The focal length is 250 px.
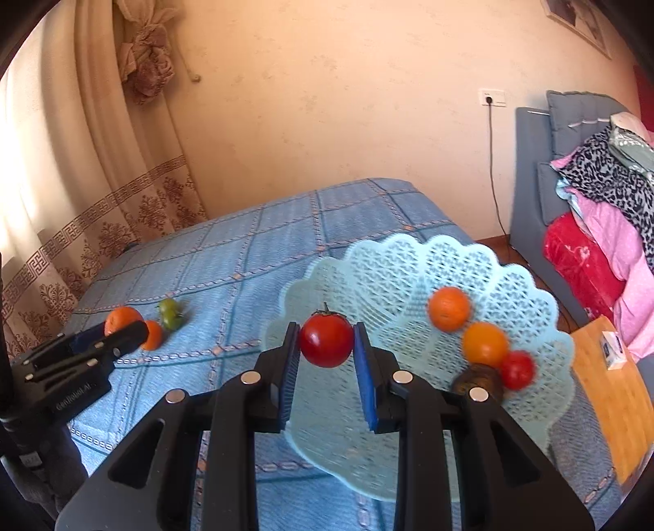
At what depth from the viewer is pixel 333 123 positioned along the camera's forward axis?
3.164 feet

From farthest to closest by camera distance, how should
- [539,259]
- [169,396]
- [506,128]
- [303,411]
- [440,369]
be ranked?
[539,259]
[506,128]
[440,369]
[303,411]
[169,396]

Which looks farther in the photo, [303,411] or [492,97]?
[492,97]

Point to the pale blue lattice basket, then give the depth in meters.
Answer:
(388, 266), 0.233 meters

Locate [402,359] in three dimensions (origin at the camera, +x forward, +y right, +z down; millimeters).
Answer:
(182, 61, 72)

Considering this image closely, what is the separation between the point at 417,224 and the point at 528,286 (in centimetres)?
20.5

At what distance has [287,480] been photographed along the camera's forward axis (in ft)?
0.421

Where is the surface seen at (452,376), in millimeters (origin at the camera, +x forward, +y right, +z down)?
(160, 97, 82)

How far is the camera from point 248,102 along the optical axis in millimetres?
886

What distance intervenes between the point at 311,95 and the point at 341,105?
0.448 feet

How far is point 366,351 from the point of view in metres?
0.092

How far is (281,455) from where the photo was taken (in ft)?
0.480

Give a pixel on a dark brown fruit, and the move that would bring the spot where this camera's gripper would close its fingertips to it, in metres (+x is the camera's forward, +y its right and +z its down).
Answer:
[476, 378], offset (-0.002, 0.096, 0.034)

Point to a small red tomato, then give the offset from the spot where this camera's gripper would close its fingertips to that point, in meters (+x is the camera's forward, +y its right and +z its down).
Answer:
(517,370), offset (-0.014, 0.122, 0.029)

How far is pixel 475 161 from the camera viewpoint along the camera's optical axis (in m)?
1.040

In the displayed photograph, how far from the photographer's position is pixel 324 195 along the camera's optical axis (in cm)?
50.8

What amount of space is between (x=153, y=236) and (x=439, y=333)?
954 mm

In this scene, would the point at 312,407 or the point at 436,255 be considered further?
the point at 436,255

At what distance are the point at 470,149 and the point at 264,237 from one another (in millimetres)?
1156

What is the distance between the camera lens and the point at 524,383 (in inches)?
4.34
